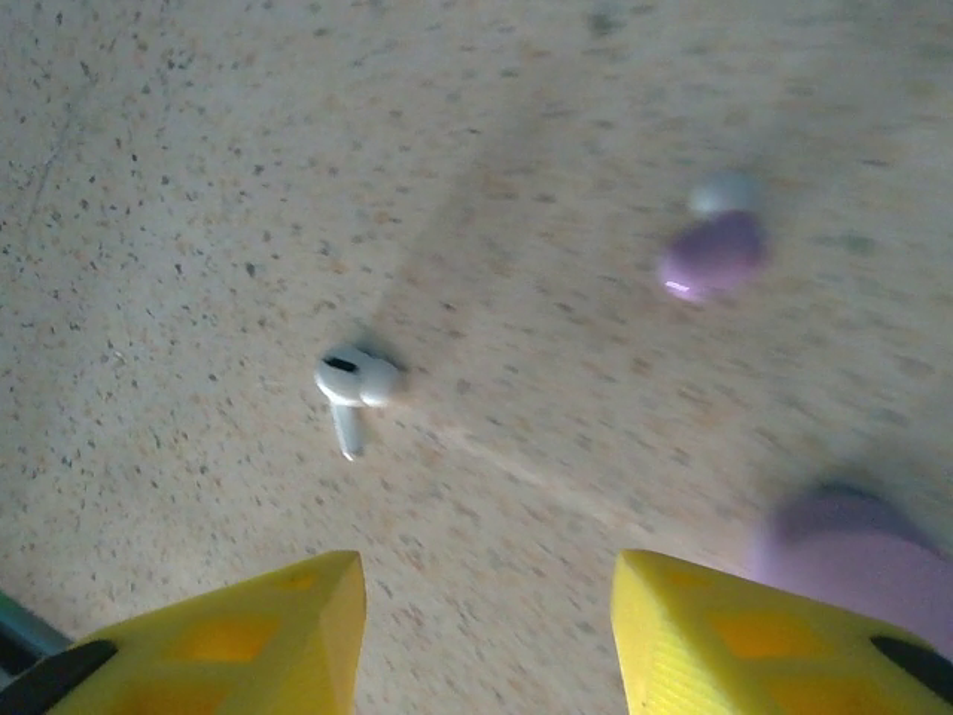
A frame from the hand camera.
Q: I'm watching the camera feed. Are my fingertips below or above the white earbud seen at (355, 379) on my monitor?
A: The fingertips appear below the white earbud seen at (355, 379) in the 2D image.
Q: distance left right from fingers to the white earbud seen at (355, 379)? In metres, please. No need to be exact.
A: Probably 0.03 metres to the left.
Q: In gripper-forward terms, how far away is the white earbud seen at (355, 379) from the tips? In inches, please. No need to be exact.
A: 3 inches.
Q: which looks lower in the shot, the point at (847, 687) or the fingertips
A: The point at (847, 687) is lower in the shot.
